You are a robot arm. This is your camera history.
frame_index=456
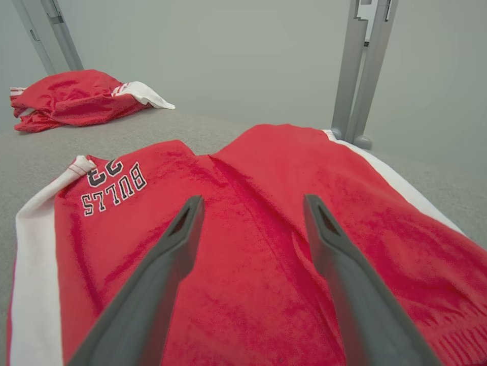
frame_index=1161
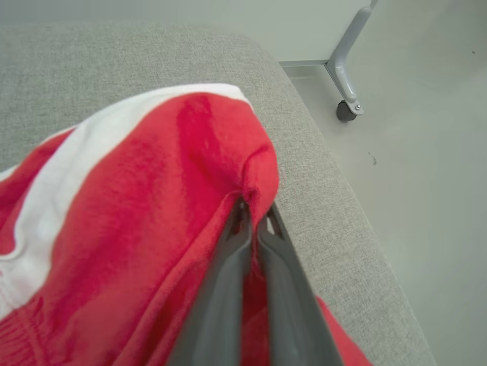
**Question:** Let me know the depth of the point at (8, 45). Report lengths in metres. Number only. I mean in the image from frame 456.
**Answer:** 0.764

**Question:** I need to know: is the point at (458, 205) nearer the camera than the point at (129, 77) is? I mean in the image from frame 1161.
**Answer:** Nope.

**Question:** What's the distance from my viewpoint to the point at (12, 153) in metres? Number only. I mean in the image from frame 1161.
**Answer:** 0.144

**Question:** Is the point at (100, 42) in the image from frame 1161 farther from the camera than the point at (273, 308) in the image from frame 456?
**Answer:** Yep.

